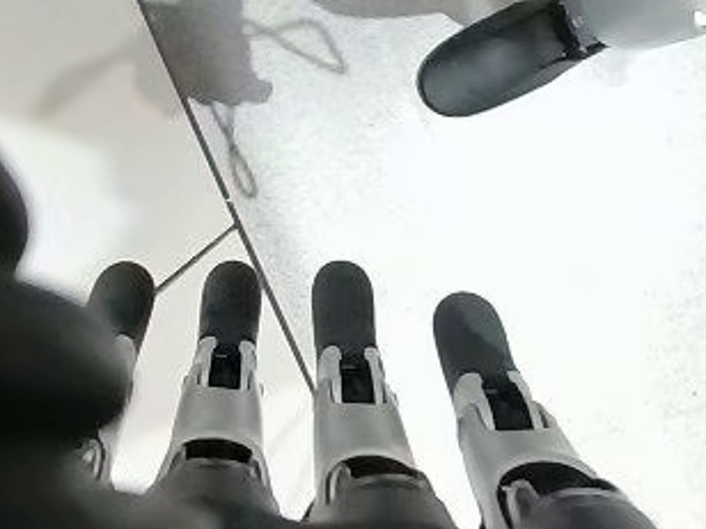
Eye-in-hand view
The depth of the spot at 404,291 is 63.5 centimetres.
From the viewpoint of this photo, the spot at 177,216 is 44.4 centimetres away.
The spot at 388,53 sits 59.9 centimetres from the camera.
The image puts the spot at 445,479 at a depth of 66.5 centimetres.
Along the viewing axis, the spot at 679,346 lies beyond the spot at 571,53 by 9.1 centimetres.
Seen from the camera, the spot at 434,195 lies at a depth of 62.0 centimetres.
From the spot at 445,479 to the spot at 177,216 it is 38.1 centimetres.
